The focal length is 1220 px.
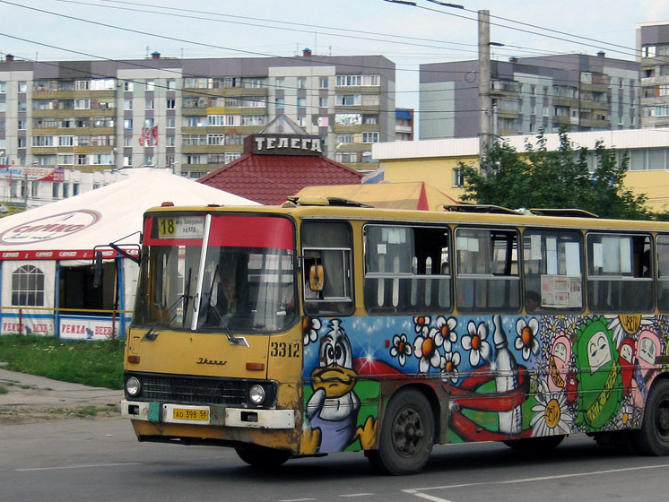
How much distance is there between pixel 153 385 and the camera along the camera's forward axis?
12017mm

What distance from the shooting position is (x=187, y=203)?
33.2 metres

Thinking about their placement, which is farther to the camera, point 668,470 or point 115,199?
point 115,199

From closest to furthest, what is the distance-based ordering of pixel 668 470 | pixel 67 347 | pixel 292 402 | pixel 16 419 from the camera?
pixel 292 402, pixel 668 470, pixel 16 419, pixel 67 347

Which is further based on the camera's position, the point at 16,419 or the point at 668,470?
the point at 16,419

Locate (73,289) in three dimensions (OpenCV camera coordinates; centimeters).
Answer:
(-745, 111, 3533)

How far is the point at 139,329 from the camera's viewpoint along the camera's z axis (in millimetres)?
12235

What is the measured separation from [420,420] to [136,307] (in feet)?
10.3

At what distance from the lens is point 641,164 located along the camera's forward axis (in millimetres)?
66204

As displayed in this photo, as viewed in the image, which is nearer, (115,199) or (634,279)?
(634,279)

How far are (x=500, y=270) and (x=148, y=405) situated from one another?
4233 mm

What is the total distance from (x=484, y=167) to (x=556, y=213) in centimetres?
1147

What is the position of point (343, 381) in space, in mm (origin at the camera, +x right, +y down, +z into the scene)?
(84, 1268, 11948)

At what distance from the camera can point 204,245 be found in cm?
1185

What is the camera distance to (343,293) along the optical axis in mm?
12058

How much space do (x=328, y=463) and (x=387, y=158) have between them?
6067 centimetres

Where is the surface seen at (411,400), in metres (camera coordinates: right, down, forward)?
(0.79, 1.53, 12.61)

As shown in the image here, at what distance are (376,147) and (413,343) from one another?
208 feet

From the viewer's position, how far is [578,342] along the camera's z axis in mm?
14465

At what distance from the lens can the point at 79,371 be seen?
24088 millimetres

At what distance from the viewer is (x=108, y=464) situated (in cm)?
1355

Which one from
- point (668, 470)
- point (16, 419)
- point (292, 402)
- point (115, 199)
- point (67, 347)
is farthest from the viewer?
point (115, 199)

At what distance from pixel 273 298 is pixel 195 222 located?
1.14 meters
